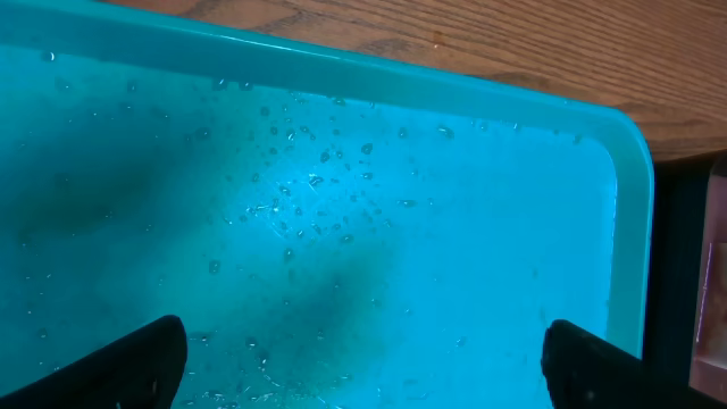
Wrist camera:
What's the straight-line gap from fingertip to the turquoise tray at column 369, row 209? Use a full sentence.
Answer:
The turquoise tray at column 369, row 209 is located 9.0 centimeters from the end effector's fingertips.
